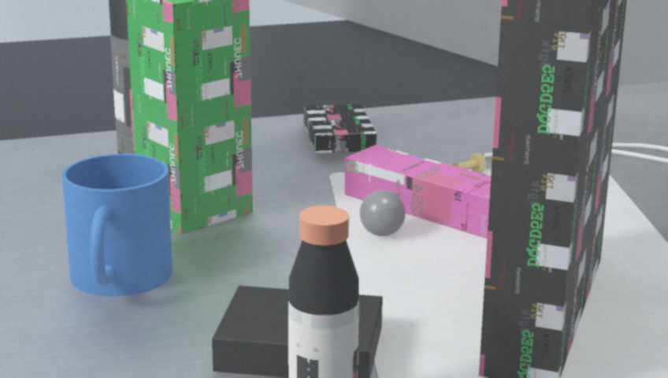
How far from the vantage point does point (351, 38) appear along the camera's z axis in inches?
210.57

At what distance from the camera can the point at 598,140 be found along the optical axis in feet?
2.770

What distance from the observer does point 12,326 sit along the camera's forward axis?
87.8 centimetres

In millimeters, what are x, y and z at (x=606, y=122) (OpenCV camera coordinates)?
(201, -49, 881)

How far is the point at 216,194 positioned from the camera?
1.048 metres

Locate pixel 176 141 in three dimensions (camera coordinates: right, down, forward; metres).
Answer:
(-0.132, -0.040, 1.005)

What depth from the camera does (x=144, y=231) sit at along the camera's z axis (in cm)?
91.4

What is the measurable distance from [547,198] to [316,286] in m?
0.159

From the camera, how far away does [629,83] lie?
4424 millimetres

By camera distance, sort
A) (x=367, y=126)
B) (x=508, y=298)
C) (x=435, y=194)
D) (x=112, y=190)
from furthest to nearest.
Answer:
(x=367, y=126) → (x=435, y=194) → (x=112, y=190) → (x=508, y=298)

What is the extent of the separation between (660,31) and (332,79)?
126.9cm

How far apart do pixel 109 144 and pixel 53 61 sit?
384.4cm

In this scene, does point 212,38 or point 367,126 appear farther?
point 367,126

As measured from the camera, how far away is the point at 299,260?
72.2 cm

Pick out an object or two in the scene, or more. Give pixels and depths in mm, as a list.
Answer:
- box (422, 187): 1059 mm
- ball (382, 213): 1010 mm

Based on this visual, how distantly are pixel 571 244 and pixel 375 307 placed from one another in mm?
156

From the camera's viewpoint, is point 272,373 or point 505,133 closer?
point 505,133

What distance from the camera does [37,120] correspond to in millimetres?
4229
